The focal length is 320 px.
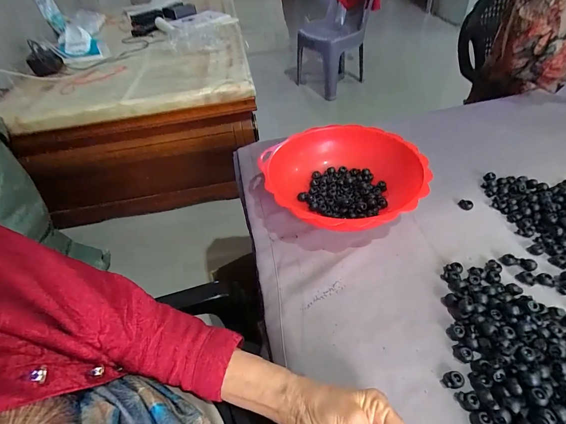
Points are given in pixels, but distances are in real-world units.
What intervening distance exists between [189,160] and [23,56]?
0.81 metres

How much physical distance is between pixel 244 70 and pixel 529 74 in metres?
0.83

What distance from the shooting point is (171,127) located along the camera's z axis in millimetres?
1120

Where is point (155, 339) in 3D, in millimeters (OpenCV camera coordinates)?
(-131, 131, 328)

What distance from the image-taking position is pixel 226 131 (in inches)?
46.03

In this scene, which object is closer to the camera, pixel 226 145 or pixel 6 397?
pixel 6 397

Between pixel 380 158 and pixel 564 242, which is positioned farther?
pixel 380 158

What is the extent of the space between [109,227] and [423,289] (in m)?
1.29

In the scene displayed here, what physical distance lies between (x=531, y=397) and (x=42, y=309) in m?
0.42

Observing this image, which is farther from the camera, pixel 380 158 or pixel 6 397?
pixel 380 158

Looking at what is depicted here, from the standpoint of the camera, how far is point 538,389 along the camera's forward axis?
295mm

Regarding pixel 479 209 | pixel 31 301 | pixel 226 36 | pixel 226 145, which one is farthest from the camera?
pixel 226 36

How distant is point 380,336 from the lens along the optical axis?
1.207ft

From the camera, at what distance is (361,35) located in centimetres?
192.9

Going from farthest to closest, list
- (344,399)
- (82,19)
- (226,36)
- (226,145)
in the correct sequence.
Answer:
(82,19) → (226,36) → (226,145) → (344,399)

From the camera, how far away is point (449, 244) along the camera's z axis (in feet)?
1.51

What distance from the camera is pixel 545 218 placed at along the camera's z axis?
459mm

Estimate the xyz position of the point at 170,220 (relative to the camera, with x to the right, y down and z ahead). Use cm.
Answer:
(-47.2, 3.7, 133.6)

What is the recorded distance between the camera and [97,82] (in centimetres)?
121.7

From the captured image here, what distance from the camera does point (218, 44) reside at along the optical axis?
53.75 inches

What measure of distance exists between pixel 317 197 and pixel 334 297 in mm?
180

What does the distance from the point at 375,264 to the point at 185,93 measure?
88.0cm

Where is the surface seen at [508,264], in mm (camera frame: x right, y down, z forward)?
(297, 69, 421)
